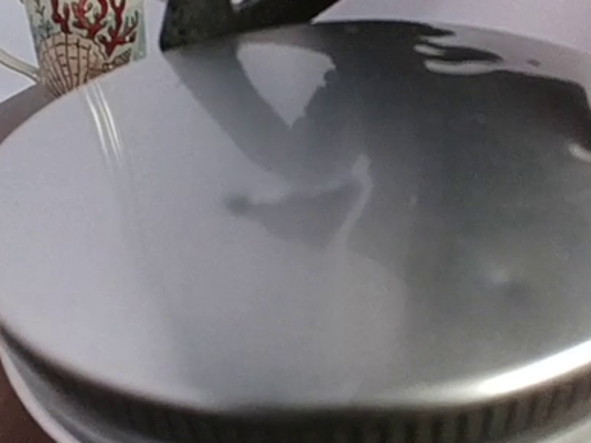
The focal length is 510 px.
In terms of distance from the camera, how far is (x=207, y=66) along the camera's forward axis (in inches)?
2.88

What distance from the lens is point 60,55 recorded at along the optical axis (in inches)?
12.33

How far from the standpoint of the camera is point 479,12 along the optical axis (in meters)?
0.52

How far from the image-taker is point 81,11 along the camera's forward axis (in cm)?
29.9

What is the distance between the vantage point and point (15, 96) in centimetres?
50.8
